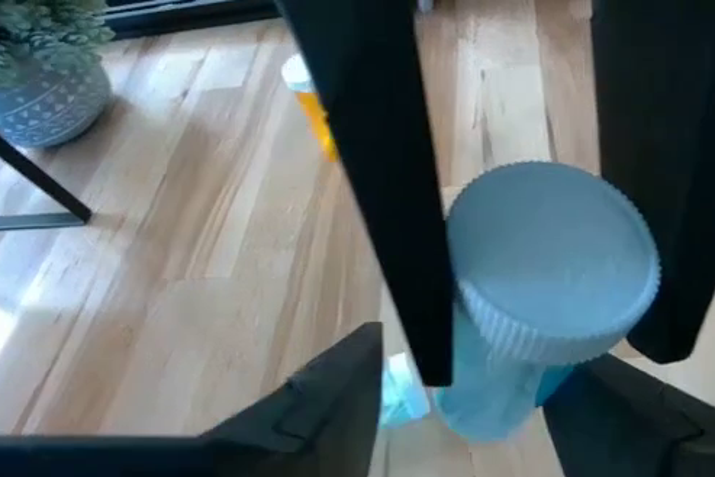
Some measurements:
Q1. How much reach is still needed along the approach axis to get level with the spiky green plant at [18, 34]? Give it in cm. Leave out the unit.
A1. 21.6

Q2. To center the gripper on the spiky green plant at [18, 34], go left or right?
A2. left

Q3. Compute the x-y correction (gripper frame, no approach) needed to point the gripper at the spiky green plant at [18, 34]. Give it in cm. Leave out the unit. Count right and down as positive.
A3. (-25.8, -9.1)

